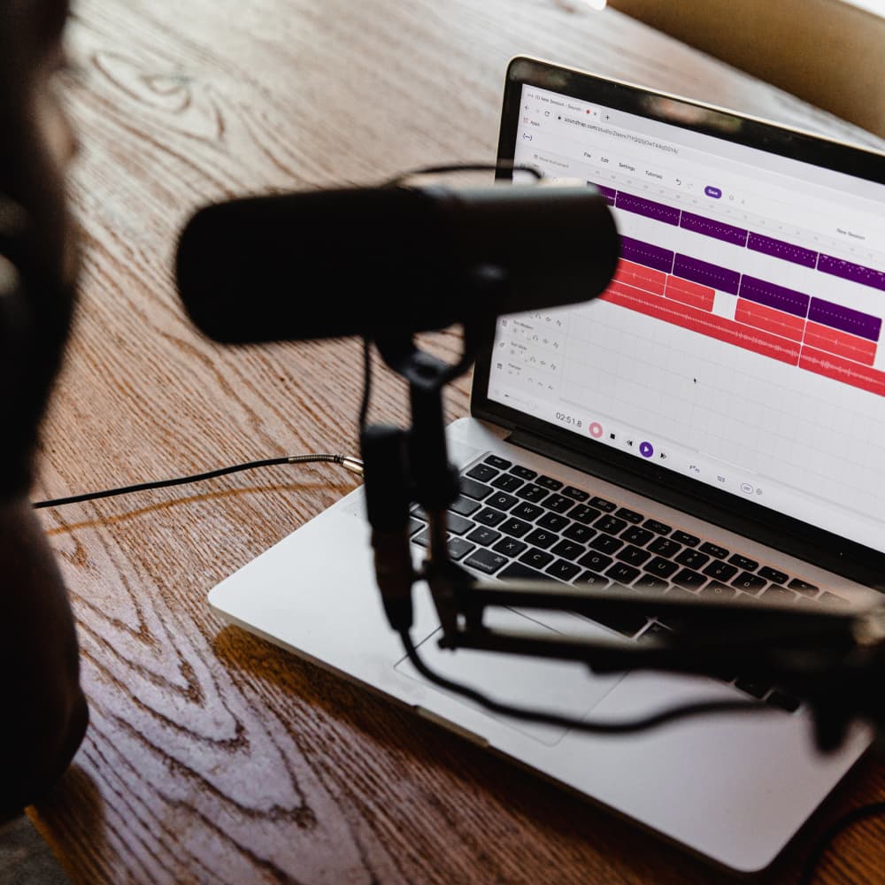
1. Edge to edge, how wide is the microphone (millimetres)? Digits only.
61
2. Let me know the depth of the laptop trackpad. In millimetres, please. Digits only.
924
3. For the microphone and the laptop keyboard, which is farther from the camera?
laptop keyboard
